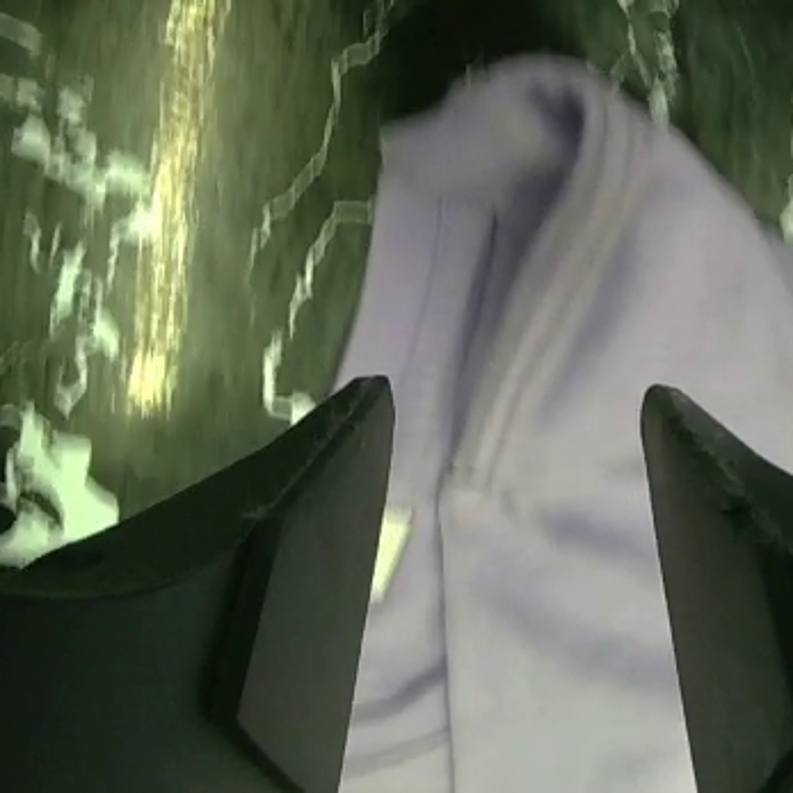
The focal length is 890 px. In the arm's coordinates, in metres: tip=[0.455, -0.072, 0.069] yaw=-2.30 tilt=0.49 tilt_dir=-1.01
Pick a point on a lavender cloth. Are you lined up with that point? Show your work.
Lavender cloth: at (563, 261)
Where the gripper would land: (485, 287)
Error right in the image ≈ 0.017 m
Error up in the image ≈ 0.006 m
Image right, in the arm's axes = (cos(yaw), sin(yaw)) = (cos(-2.30), sin(-2.30)) = (-0.666, -0.746)
Image up, in the arm's axes = (-sin(yaw), cos(yaw)) = (0.746, -0.666)
Move = error right × image right + error up × image up = 0.017 × (-0.666, -0.746) + 0.006 × (0.746, -0.666) = (-0.007, -0.017) m
Target = tip + move = (0.455, -0.072) + (-0.007, -0.017) = (0.448, -0.089) m
Distance to move = √((-0.007)² + (-0.017)²) = 0.018 m
Lined up (within 0.02 m)? 0.018 < 0.02, so yes
